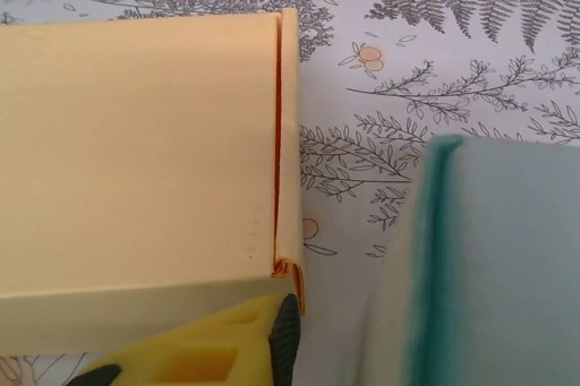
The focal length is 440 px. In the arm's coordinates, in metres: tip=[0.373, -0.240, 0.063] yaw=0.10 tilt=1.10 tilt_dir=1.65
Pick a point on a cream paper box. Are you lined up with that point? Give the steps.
Cream paper box: at (134, 204)
Spot straight below the gripper: (333, 364)
Offset right in the image ≈ -0.051 m
Offset up in the image ≈ 0.029 m
Image right, in the arm's axes = (cos(yaw), sin(yaw)) = (cos(0.10), sin(0.10)) = (0.995, 0.100)
Image up, in the arm's axes = (-sin(yaw), cos(yaw)) = (-0.100, 0.995)
Move = offset right * image right + offset up * image up = -0.051 * (0.995, 0.100) + 0.029 * (-0.100, 0.995) = (-0.054, 0.024) m
Target = tip + move = (0.373, -0.240) + (-0.054, 0.024) = (0.319, -0.216) m
Length of the move = sqrt((-0.054)^2 + 0.024^2) = 0.059 m
Lined up (within 0.02 m)? 0.059 >= 0.02, so no
